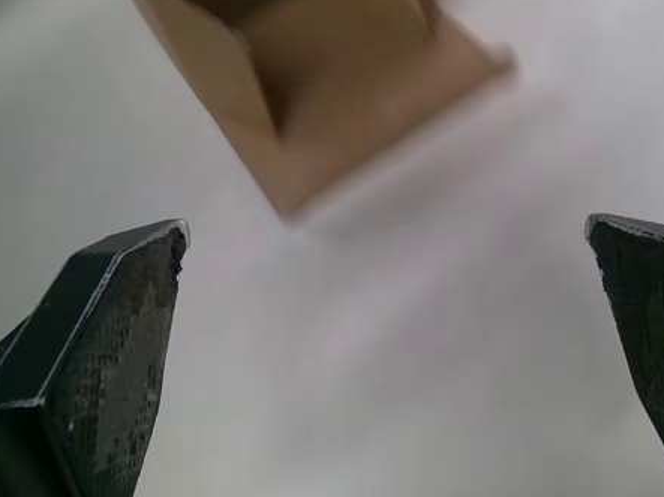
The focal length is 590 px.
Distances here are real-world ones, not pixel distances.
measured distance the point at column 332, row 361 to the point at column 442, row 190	0.059 metres
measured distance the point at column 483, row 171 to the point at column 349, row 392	0.075 metres
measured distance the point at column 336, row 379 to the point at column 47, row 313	0.093 metres
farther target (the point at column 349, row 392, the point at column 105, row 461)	The point at column 349, row 392
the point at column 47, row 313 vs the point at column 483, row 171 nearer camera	The point at column 47, row 313
